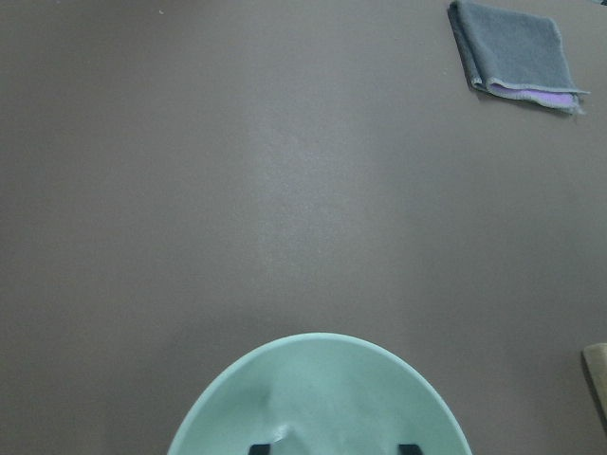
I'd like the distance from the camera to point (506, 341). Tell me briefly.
Seen from the camera, point (506, 341) lies at a depth of 0.295m.
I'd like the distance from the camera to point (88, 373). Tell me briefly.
Seen from the camera, point (88, 373) lies at a depth of 0.220m.
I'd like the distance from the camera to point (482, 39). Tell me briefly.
Seen from the camera, point (482, 39) lies at a depth of 0.430m.
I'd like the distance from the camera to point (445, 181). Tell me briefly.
Seen from the camera, point (445, 181) lies at a depth of 0.346m.
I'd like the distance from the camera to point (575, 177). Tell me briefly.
Seen from the camera, point (575, 177) lies at a depth of 0.392m.
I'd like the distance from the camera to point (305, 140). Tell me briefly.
Seen from the camera, point (305, 140) lies at a depth of 0.327m.
